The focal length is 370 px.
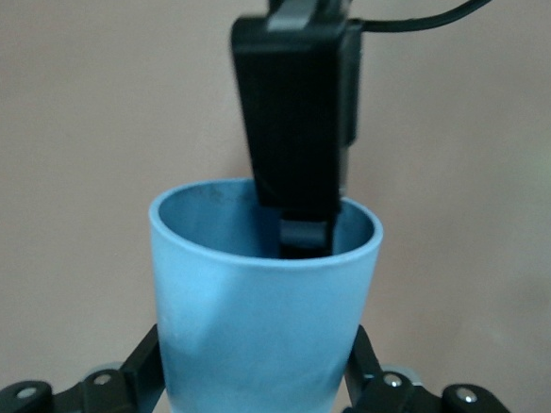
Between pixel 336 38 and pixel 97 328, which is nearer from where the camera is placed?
pixel 336 38

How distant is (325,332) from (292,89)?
0.073 meters

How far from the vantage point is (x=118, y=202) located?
0.507 m

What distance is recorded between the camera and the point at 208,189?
0.145 meters

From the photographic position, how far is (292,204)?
14.4 centimetres

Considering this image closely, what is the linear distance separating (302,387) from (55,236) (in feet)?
1.620

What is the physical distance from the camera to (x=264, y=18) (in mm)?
110

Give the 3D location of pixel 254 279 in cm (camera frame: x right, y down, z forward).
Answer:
(-0.5, 1.8, 8.8)

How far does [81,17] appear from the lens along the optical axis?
0.526 metres

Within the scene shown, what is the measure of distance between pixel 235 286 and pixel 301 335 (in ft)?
0.080

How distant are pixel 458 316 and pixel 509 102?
1.126 ft

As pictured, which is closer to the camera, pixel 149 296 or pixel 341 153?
pixel 341 153

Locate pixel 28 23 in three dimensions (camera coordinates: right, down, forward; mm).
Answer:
(-345, -257, 519)

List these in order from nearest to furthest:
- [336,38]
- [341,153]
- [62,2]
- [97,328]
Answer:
[336,38]
[341,153]
[97,328]
[62,2]

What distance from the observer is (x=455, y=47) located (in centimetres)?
57.0

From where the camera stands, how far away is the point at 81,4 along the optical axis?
52.7 cm

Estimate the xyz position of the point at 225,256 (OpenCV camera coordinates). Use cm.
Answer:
(-1.2, 1.2, 8.9)

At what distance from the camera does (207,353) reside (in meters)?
0.103

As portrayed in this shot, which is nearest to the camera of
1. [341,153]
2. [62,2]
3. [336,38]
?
[336,38]

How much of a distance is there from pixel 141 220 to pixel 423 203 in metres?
0.408

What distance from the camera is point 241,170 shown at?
1.722 feet

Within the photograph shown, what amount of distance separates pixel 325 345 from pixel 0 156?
564 millimetres
